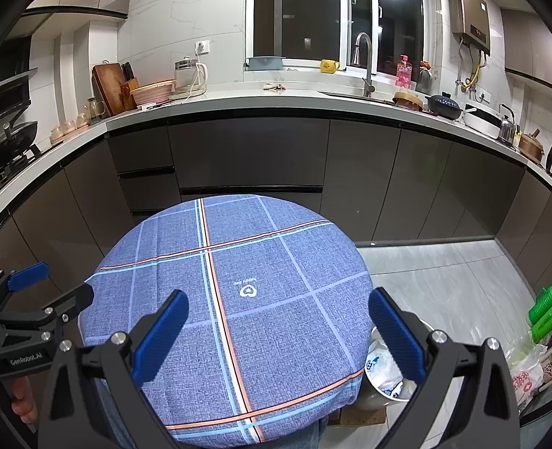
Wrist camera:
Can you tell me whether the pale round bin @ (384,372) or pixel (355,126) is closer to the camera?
The pale round bin @ (384,372) is closer.
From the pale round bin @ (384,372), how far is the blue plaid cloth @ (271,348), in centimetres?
Roughly 30.2 cm in a straight line.
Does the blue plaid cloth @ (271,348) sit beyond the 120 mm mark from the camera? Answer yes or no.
yes
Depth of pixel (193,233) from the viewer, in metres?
Maybe 0.467 m.
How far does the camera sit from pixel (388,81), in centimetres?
119.5 cm from the camera.
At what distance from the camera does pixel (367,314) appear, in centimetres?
It's about 30.7 cm away.
